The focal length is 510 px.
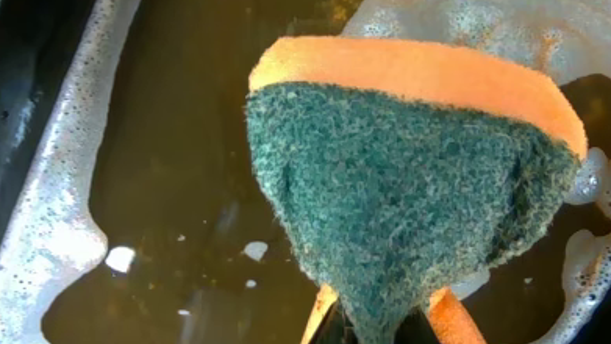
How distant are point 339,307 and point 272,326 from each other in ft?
0.280

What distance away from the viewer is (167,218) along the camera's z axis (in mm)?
156

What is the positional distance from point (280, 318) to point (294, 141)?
0.100 m

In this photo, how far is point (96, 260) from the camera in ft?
0.523

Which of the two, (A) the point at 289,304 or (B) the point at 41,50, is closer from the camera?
(B) the point at 41,50

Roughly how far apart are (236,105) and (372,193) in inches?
2.98

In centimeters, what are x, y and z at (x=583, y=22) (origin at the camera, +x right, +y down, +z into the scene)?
(7.9, -4.3, 13.3)

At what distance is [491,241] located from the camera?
7.9cm

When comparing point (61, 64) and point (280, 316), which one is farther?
point (280, 316)

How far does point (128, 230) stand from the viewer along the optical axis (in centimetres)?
15.7

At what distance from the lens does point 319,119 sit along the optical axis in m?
0.080

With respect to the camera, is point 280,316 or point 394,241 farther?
point 280,316

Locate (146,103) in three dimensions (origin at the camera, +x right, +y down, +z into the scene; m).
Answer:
(-0.043, -0.019, 0.144)

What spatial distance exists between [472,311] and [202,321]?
0.087 metres

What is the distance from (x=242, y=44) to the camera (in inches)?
5.47

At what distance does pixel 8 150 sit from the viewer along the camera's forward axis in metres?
0.134

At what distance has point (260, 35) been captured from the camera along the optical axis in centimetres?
13.8
